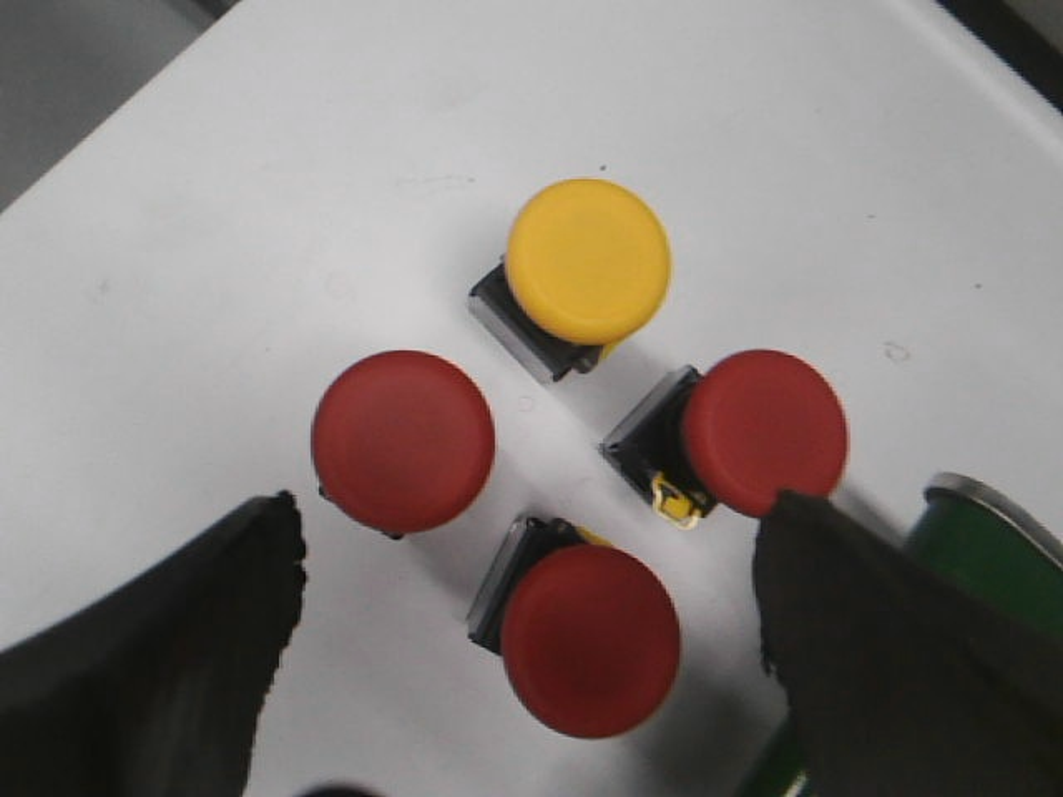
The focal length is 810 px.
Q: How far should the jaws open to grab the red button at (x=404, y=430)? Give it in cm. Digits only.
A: 3.8
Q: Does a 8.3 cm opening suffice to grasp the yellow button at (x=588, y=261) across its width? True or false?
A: true
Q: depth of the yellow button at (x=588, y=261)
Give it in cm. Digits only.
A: 18.3
